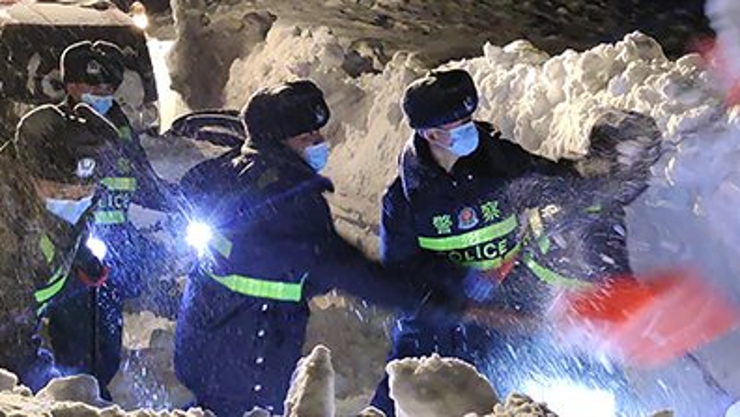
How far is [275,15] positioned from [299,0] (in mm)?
3291

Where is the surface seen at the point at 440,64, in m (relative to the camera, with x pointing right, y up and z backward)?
(0.76, 1.56, -11.49)

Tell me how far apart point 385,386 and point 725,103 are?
2.67m

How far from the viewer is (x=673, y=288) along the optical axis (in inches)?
248

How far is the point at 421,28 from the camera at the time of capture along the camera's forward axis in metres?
15.7

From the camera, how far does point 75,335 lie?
5025 millimetres

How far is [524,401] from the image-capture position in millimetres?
2745

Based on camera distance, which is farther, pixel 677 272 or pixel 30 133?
pixel 677 272

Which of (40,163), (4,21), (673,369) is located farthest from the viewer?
(4,21)

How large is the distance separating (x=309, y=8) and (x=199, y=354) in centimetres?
1253

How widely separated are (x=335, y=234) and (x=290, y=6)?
1268 centimetres

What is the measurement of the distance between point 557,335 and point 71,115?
2.86 meters

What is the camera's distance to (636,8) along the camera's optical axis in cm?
1867

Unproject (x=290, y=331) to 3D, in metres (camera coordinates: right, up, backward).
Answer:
(-0.37, -0.57, -5.09)

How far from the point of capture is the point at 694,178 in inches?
243

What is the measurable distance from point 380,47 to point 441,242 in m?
8.45

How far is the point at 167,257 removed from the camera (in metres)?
7.03

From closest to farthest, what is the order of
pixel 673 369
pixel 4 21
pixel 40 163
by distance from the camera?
pixel 40 163 < pixel 673 369 < pixel 4 21

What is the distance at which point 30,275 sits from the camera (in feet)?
15.3

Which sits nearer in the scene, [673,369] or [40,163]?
[40,163]

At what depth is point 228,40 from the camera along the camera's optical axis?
1352 centimetres

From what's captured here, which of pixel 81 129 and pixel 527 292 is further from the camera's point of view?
pixel 527 292

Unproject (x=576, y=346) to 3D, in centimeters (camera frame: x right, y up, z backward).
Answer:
(116, -77, -603)
